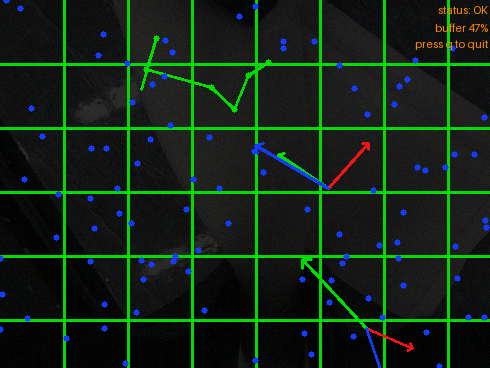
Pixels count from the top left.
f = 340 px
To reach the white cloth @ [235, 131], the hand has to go left.
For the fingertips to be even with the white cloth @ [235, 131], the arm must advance 0.4 inches.
